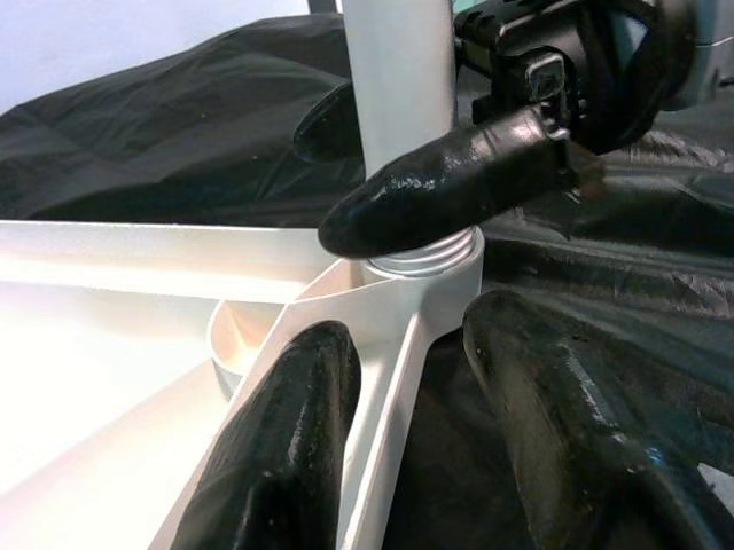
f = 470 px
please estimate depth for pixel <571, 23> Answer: 0.136 m
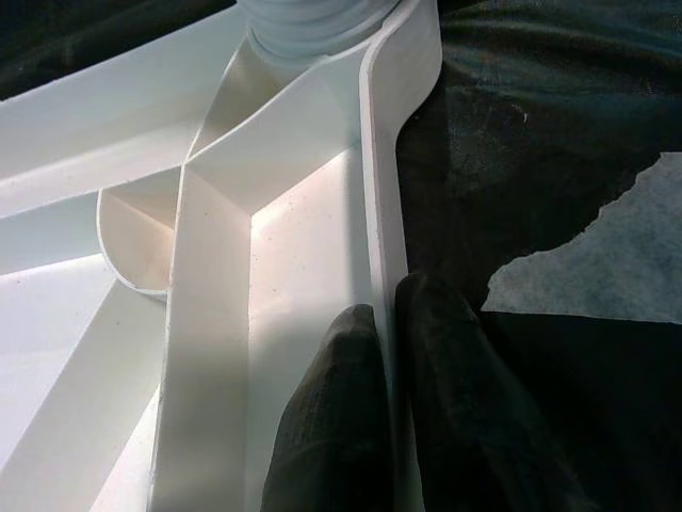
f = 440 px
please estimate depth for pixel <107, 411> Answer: 0.135 m
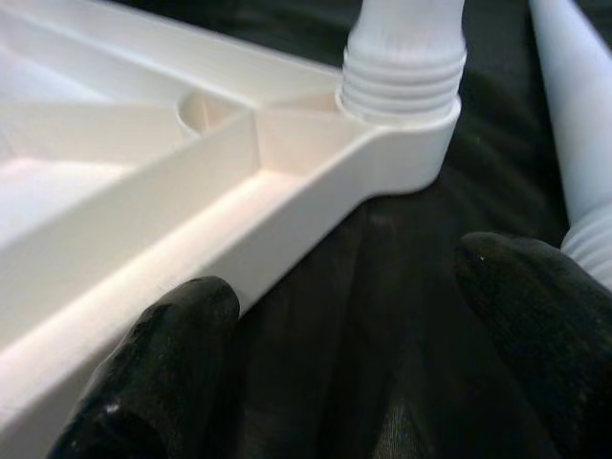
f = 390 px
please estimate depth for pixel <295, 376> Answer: 0.109 m
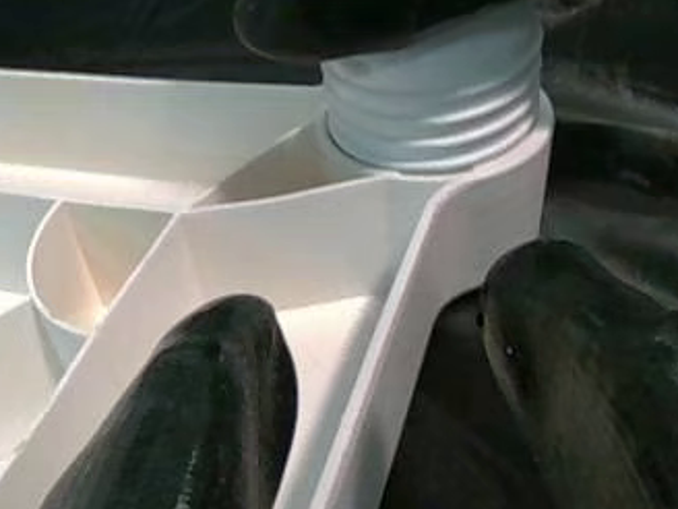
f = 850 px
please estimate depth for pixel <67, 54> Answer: 0.275 m
